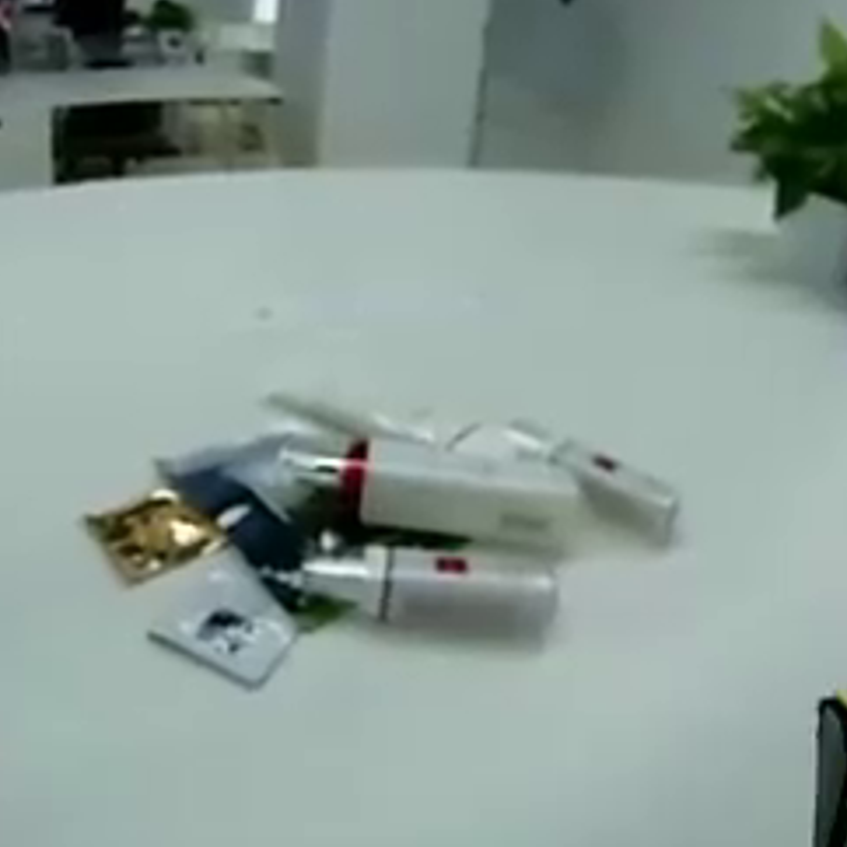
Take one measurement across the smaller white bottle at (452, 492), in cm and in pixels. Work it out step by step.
Actual size ≈ 16.1 cm
Edges: (286, 471), (578, 508)
Apparent size = √((578 − 286)² + (508 − 471)²) = 294 px
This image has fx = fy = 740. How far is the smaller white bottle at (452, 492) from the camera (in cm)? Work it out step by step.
Depth = focal length × actual size ÷ apparent size = 740 × 16.1 ÷ 294 = 40.5 cm
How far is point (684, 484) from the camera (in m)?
0.473
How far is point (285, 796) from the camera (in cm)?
25.9
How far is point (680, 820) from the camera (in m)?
0.252
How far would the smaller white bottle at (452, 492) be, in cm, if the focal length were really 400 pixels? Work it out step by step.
Depth = focal length × actual size ÷ apparent size = 400 × 16.1 ÷ 294 = 21.9 cm
